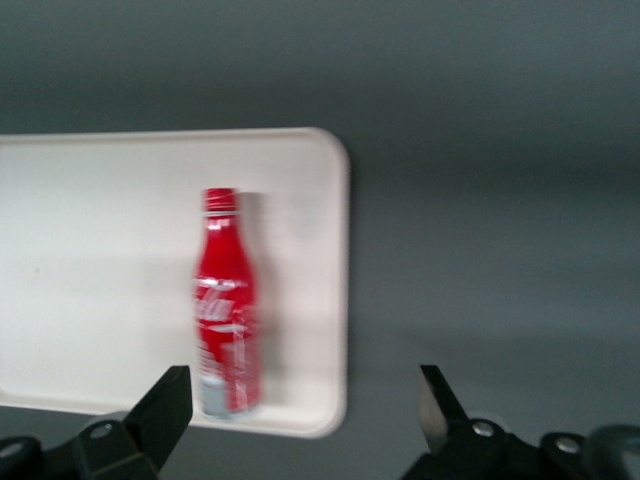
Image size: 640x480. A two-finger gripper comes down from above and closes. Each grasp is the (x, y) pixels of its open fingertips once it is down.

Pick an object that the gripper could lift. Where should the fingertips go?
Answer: [[185, 310], [282, 302]]

